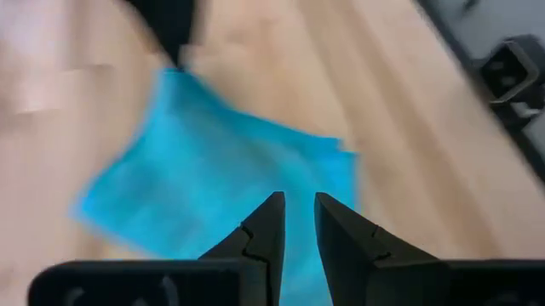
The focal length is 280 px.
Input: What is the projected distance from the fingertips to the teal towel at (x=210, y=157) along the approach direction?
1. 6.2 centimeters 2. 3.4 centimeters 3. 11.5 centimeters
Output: 3
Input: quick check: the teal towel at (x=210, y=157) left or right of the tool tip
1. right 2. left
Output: 2
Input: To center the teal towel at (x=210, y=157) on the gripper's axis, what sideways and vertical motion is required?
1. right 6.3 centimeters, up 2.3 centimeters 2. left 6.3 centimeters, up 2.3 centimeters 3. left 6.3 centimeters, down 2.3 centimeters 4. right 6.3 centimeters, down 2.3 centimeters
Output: 3
